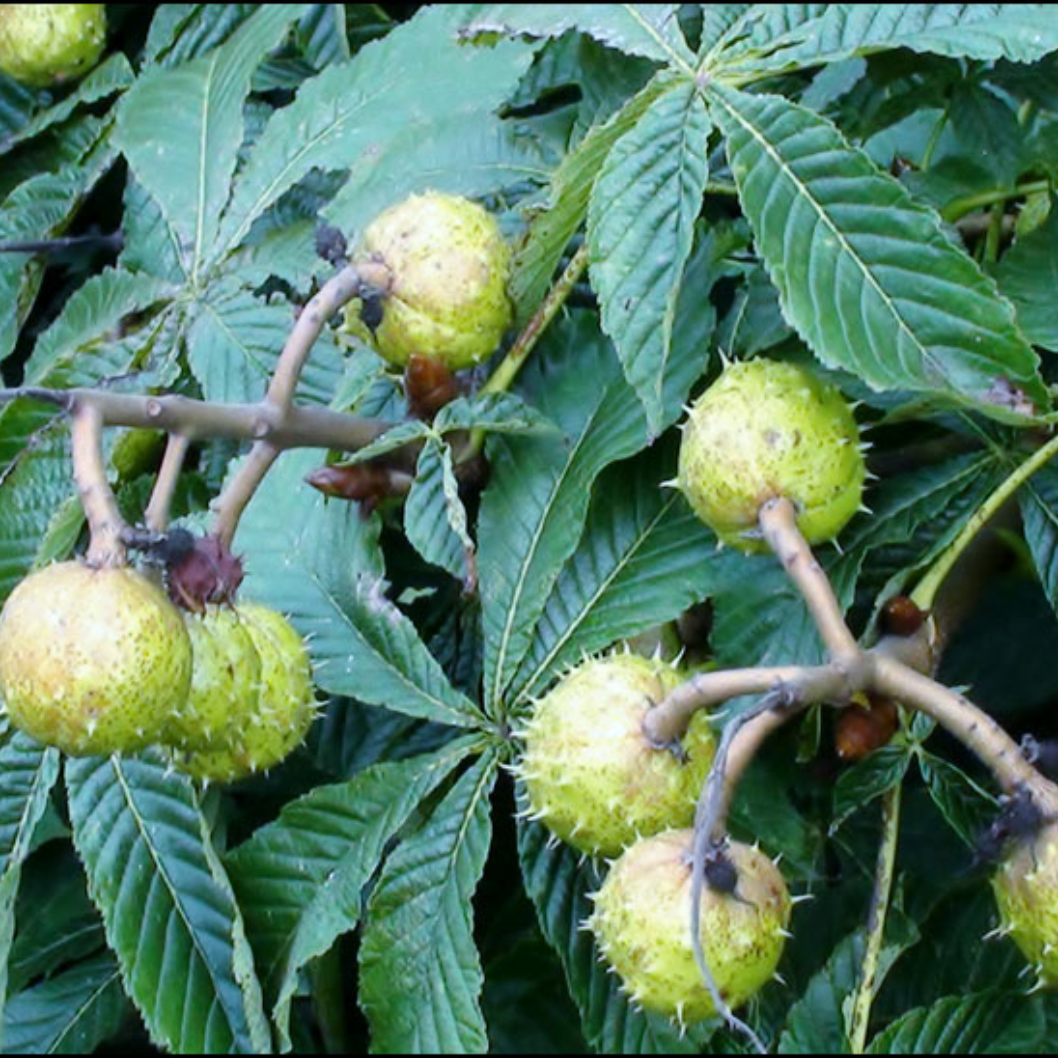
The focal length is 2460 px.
Operator: What's the z-distance of point (844,186) from the camera? (Unit: millimetres) No need to be exact. Return JSON.
Robot: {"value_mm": 619}
Operator: The tan stem located at (290,385) from point (333,132), distance? (Unit: millimetres) No need to be exact. Return JSON.
Robot: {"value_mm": 155}
Operator: Please report the distance between the lens and the tan stem located at (290,385). (Unit: millimetres) No need to be exact. Return JSON.
Robot: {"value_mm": 617}
Operator: Point (556,383) is less than 300 millimetres from camera, true? Return JSON.
Robot: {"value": false}
Operator: What's the distance from my viewpoint to point (667,199)? (Unit: millimetres) No need to be exact. Return JSON.
Robot: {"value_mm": 625}
Operator: depth from camera for point (333,132)
(Unit: millimetres) No need to be exact. Return JSON.
Robot: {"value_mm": 747}
